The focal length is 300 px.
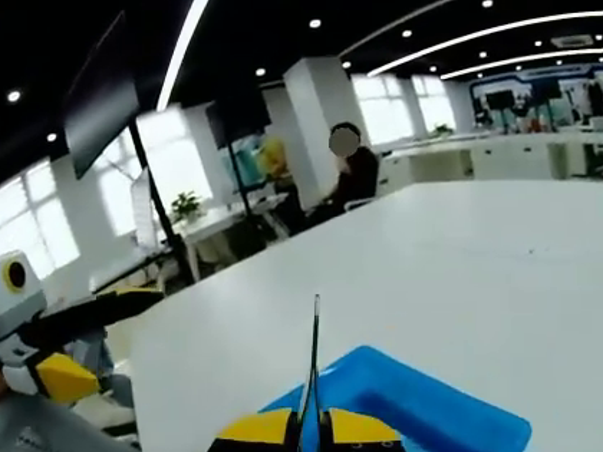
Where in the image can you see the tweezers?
(313, 353)

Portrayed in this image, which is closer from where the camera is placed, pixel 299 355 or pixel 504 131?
pixel 299 355

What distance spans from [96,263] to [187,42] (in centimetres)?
306.5

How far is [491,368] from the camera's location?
0.219 m

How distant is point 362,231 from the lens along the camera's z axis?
771mm

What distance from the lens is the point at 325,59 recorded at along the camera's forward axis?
12.532 ft

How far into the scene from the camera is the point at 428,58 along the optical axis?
489.9cm

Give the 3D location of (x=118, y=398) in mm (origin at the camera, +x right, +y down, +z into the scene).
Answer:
(-538, 477, 653)

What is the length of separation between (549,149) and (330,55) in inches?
126.10

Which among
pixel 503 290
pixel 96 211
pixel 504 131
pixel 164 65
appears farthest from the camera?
pixel 504 131

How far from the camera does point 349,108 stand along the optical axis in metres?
4.055

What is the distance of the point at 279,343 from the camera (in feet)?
1.256

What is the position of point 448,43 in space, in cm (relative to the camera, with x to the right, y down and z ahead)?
(237.9, -312.4, 395.3)

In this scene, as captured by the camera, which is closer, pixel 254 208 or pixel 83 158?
pixel 83 158

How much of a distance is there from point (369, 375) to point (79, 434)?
293mm

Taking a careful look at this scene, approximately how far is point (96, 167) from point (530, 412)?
462.5 cm

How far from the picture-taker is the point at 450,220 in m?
0.656

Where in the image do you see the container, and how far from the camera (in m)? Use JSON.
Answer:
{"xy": [432, 426], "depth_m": 0.175}

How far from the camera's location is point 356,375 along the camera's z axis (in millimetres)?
238
